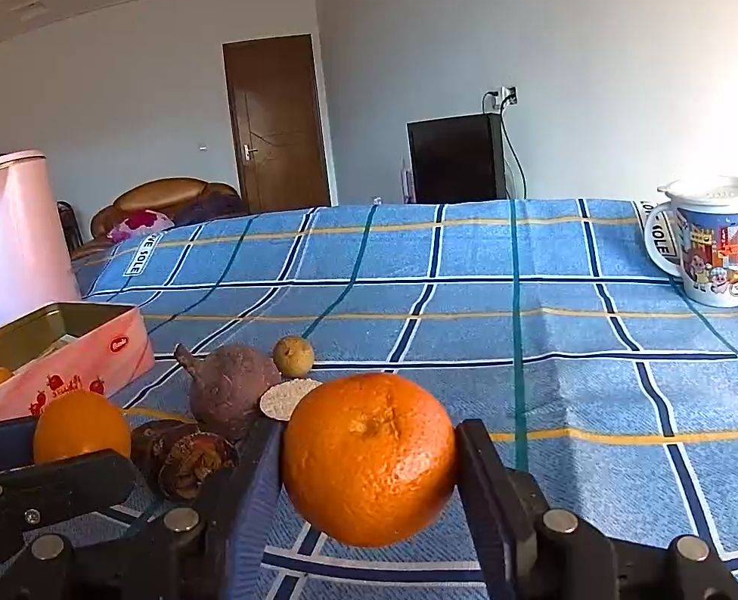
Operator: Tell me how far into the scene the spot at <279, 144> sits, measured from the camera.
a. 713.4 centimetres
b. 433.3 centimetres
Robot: b
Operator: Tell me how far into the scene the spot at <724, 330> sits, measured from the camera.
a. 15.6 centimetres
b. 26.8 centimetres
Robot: b
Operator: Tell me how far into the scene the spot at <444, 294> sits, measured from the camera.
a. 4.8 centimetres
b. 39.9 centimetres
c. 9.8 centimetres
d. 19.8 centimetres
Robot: b
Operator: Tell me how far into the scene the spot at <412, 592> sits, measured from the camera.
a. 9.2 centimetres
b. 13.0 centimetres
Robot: b
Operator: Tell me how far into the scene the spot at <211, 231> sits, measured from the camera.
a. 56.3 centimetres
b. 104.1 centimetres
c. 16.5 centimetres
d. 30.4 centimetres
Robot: a
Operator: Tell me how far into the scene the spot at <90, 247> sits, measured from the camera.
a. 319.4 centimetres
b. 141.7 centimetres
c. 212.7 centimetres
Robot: a
